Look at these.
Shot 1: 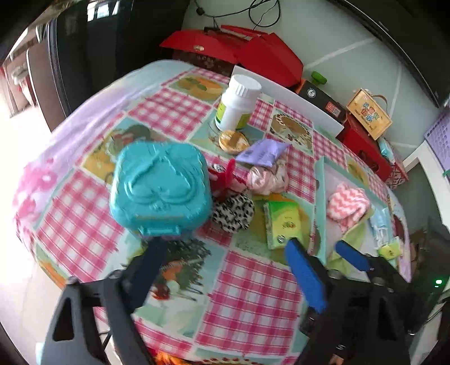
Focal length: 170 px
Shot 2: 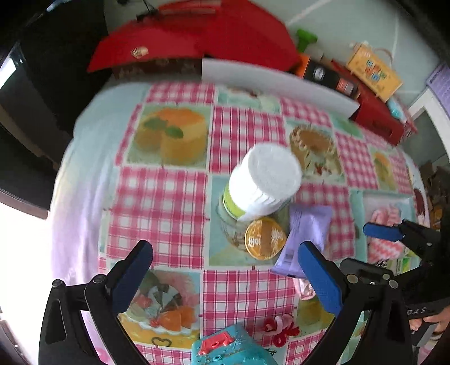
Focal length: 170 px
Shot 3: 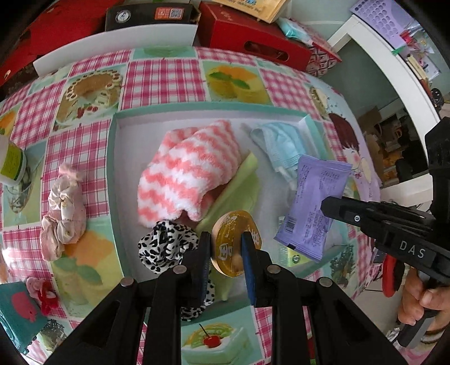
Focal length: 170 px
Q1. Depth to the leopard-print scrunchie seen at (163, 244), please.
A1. Maybe 13.2 cm.

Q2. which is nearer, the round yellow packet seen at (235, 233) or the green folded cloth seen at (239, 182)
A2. The round yellow packet, by the look of it.

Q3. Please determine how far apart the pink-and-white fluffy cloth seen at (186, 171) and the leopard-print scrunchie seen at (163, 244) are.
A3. That's roughly 6.3 cm.

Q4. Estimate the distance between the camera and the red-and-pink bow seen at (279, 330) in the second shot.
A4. I'd estimate 15.2 cm.

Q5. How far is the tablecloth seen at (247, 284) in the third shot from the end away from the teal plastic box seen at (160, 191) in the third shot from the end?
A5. It comes to 14.8 cm.

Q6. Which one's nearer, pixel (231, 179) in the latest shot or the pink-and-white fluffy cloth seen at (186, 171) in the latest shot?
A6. The pink-and-white fluffy cloth seen at (186, 171) in the latest shot is closer to the camera.

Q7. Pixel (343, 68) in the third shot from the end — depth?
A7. Maybe 47.0 cm.

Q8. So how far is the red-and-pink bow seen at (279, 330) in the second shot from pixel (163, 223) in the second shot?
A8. Around 19.6 cm.

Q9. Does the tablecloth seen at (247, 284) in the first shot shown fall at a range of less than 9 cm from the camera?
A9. No.

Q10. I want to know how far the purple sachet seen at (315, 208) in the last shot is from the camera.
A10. Its depth is about 14.9 cm.

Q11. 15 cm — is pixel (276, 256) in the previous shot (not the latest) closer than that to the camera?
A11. No.

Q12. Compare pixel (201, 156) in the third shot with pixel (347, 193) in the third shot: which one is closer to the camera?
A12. Pixel (201, 156) in the third shot, I think.

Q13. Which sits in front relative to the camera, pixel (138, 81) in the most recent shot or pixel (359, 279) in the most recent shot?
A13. Pixel (138, 81) in the most recent shot, it seems.

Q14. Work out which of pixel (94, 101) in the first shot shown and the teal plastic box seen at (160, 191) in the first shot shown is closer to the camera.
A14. The closer one is the teal plastic box seen at (160, 191) in the first shot shown.

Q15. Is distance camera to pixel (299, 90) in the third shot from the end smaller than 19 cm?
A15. No.

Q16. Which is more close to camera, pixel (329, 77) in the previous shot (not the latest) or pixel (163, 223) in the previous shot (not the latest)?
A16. Going with pixel (163, 223) in the previous shot (not the latest).

